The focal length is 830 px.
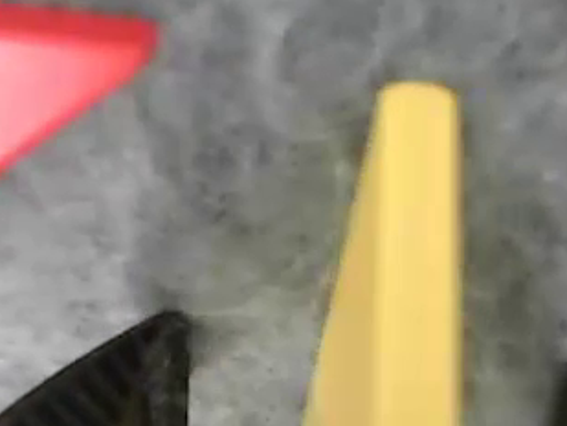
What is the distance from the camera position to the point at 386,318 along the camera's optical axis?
0.085m

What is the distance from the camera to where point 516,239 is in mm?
105

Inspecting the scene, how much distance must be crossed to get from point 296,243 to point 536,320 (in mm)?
33

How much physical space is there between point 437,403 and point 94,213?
0.047 m

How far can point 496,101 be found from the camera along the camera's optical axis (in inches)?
3.76

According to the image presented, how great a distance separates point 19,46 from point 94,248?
0.030m

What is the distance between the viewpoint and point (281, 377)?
116 mm

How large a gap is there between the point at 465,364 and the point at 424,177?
0.115 ft

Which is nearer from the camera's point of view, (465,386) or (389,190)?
(389,190)

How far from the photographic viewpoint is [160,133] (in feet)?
0.318

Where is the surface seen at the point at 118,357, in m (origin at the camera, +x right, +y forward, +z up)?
(-0.021, 0.104, -0.018)

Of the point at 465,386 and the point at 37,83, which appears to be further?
the point at 465,386

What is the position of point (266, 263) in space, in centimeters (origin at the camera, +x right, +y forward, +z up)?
(-0.2, 10.6, -0.6)

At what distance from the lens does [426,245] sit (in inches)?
3.48

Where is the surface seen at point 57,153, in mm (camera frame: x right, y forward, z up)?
(-27, 98, 7)

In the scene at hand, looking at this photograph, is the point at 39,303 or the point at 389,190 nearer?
the point at 389,190

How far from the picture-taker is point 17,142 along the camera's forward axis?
0.298ft

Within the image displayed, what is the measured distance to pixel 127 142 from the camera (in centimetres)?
9.8

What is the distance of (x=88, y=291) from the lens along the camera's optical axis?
0.109 metres

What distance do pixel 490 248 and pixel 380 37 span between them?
0.101 feet
